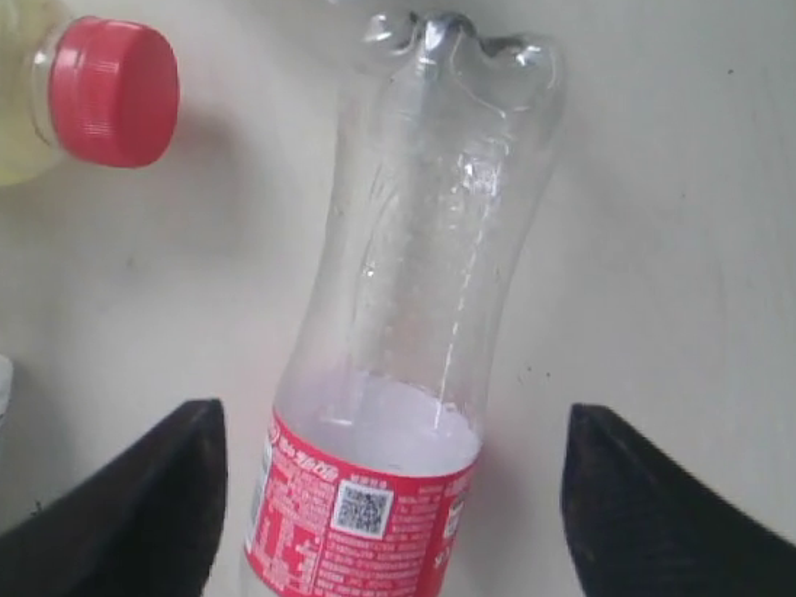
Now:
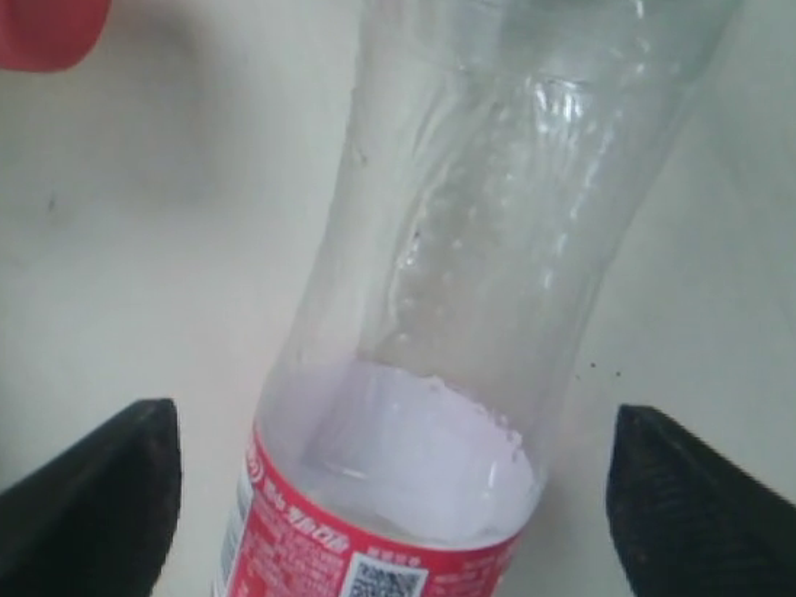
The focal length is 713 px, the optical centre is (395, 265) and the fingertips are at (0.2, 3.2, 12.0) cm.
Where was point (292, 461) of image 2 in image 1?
[299, 422]
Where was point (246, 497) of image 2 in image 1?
[267, 456]
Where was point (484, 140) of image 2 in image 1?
[414, 198]
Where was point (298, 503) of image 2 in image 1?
[303, 448]
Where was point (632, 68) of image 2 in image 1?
[501, 147]
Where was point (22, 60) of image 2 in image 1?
[122, 160]
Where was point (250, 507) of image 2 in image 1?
[271, 461]
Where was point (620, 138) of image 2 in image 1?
[503, 193]
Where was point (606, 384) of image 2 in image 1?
[541, 382]
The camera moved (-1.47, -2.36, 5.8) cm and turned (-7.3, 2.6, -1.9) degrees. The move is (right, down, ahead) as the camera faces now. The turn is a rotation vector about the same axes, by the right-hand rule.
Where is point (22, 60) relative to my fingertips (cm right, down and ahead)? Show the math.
Same point in image 1: (122, 160)
Lens distortion: small
Without the rotation = (122, 160) rotated by (7.3, -2.6, 1.9) degrees = (81, 52)
Shift in x = 81 − 22 = 59 px
Pixels from centre = 81 − 395 = -314 px
Depth = (focal length × move right − pixels from centre × move ahead) / shift = (713 × (-1.47) − (-314) × 5.8) / 59 = (-1048.11 − (-1821.2)) / 59 = 773.09 / 59 = 13.1 cm
Right of the camera = (x − centre x) × depth / focal length = (22 − 395) × 13.1 / 713 = -6.9 cm
Down from the camera = (y − centre y) × depth / focal length = (60 − 265) × 13.1 / 713 = -3.8 cm
Offset = (right, down, depth) − fingertips = (-6.9, -3.8, 13.1) − (0.2, 3.2, 12.0) = (-7.1, -7.0, 1.1) cm
If I closed now, would that point be between the fingertips? no
